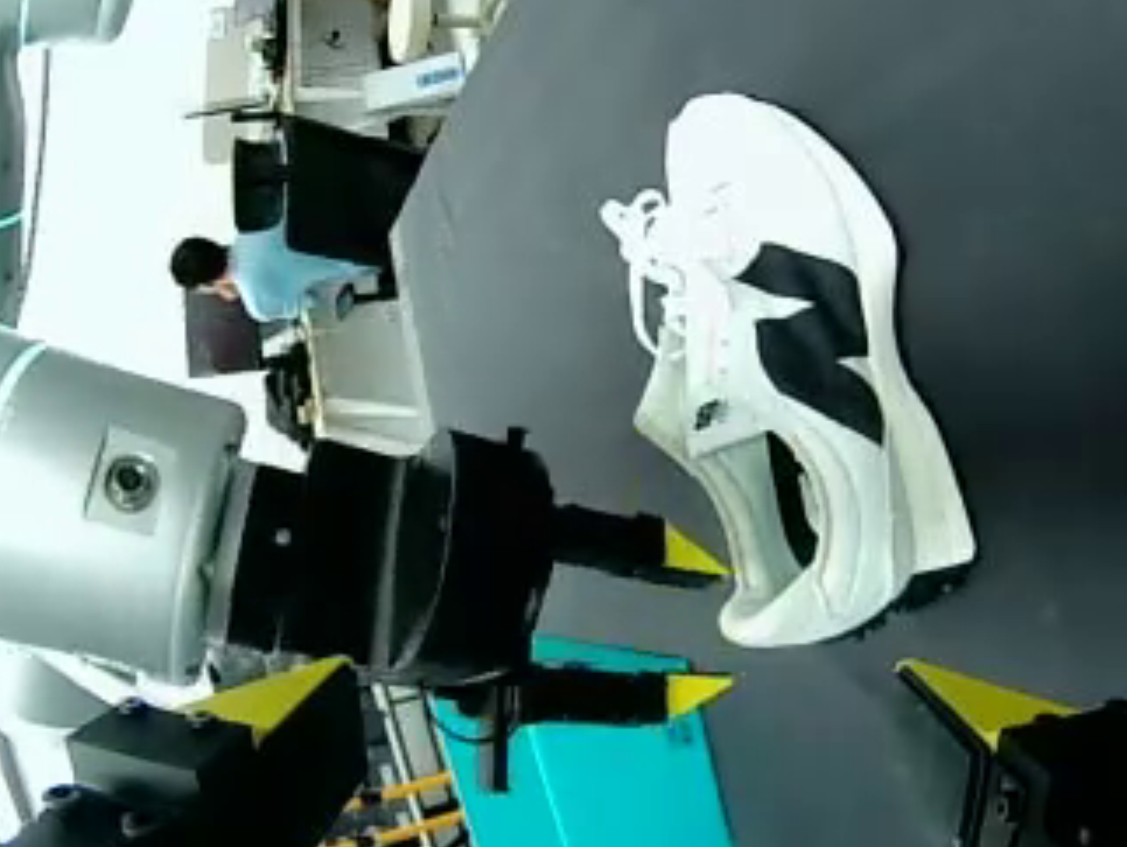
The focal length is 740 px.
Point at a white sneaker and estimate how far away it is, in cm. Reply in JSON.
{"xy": [778, 397], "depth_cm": 30.6}
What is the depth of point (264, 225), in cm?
190.4
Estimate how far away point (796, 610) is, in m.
0.295
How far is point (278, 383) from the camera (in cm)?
265.1
